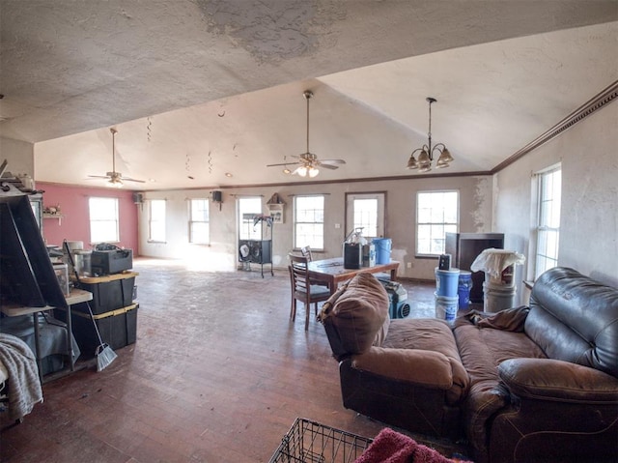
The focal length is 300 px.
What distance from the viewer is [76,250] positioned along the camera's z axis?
3037mm

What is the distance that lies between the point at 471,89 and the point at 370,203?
13.3 ft

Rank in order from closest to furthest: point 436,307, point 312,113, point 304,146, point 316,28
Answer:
point 316,28 < point 436,307 < point 312,113 < point 304,146

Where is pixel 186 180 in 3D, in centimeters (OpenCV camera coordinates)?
(-343, -144, 845)

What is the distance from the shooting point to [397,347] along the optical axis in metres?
2.18

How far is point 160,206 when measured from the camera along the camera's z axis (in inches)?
377

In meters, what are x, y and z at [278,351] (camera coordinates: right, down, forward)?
(-0.31, 1.24, 3.12)

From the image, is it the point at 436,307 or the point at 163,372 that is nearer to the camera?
the point at 163,372

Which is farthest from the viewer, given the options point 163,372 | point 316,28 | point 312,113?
point 312,113

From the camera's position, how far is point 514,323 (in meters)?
2.53

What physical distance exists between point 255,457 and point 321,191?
6.01 meters

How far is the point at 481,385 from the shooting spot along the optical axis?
1.68 metres

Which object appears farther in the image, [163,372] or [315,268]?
[315,268]

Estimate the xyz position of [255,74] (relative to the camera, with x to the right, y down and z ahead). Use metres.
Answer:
(-0.34, -0.99, 1.91)

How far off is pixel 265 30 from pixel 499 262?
333cm

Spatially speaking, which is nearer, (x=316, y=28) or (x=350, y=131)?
(x=316, y=28)

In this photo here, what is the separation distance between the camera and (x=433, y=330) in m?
2.44

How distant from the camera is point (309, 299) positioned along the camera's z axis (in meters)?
3.73

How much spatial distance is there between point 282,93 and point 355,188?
294 centimetres

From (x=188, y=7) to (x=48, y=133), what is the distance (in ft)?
9.05

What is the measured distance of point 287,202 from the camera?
7.72m

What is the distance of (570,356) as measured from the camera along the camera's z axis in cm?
174

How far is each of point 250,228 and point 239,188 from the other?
3.77 ft
